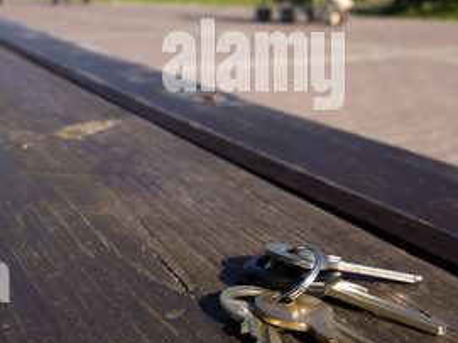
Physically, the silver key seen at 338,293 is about 68 millimetres in length.
